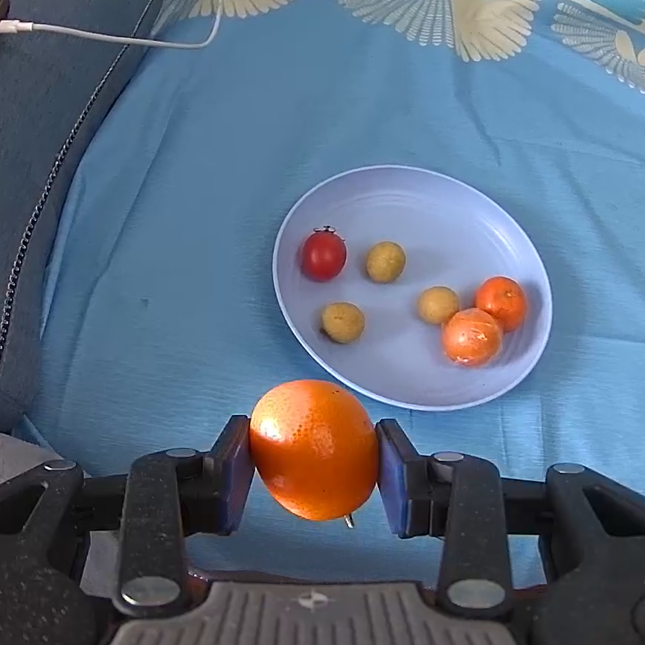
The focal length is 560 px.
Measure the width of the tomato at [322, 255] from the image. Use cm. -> approx. 3.1 cm
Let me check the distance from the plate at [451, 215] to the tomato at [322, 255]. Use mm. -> approx. 115 mm
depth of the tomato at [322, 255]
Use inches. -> approx. 14.2 in
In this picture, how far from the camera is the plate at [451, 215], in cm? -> approx. 41.0 cm
